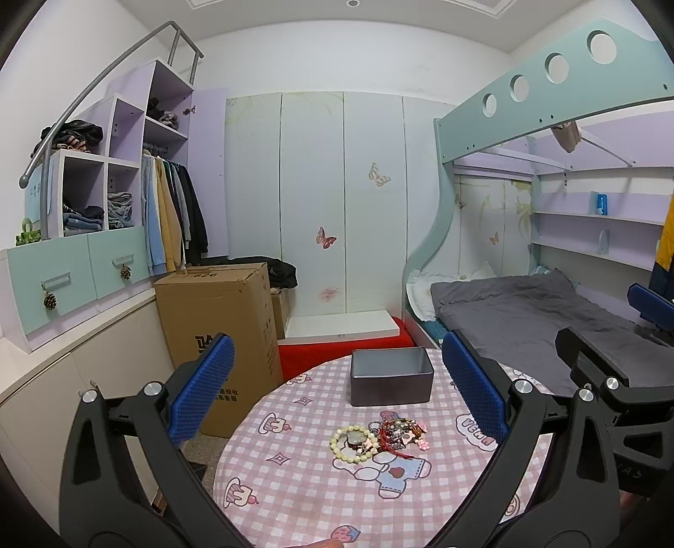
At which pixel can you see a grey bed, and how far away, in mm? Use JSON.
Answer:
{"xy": [527, 321], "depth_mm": 989}

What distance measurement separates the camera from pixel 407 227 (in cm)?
160.0

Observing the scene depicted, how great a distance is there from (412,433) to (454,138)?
1.474 m

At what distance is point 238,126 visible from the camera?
55.73 inches

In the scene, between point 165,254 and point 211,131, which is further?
point 211,131

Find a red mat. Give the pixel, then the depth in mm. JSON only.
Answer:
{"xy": [320, 354], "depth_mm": 1308}

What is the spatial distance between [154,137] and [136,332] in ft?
3.515

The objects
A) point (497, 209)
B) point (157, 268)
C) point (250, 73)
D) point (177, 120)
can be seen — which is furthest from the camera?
point (497, 209)

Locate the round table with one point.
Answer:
[303,498]

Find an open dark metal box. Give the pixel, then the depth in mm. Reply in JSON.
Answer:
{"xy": [392, 375], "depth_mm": 386}

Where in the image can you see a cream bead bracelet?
(353,439)

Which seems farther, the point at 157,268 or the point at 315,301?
the point at 315,301

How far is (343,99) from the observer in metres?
1.441

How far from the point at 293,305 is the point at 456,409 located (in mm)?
1364

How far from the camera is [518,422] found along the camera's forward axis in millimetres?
48

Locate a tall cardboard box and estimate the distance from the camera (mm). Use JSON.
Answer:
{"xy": [219, 321], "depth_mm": 885}

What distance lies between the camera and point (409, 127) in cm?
149.5

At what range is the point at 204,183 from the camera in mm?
1384

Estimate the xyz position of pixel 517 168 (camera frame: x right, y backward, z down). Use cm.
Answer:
(133.2, -152.9, -67.5)

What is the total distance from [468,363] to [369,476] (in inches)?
11.52

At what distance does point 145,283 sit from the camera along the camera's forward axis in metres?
0.926

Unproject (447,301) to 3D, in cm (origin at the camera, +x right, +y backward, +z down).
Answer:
(59.1, -132.5, 22.8)

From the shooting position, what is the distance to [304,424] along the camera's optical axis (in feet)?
1.173
